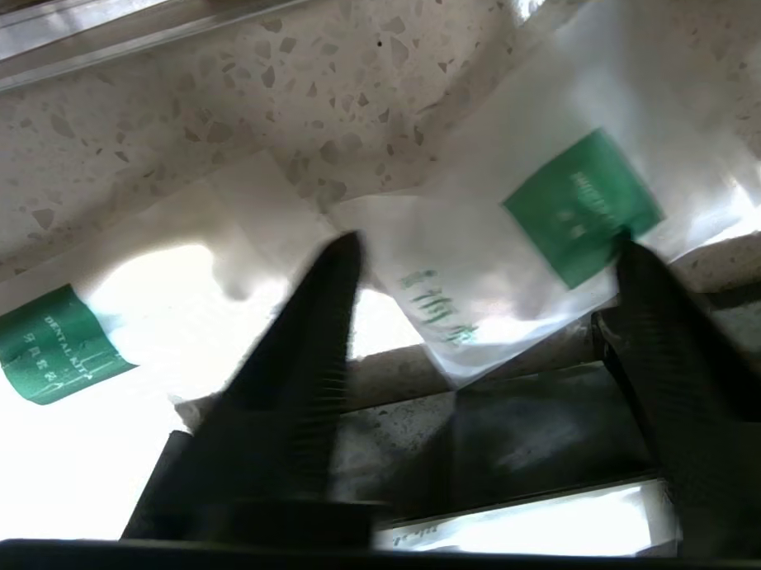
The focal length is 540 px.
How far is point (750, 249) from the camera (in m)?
0.155
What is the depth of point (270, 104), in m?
0.118
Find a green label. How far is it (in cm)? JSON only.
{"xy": [59, 356], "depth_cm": 13.2}
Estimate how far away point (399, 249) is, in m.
0.128
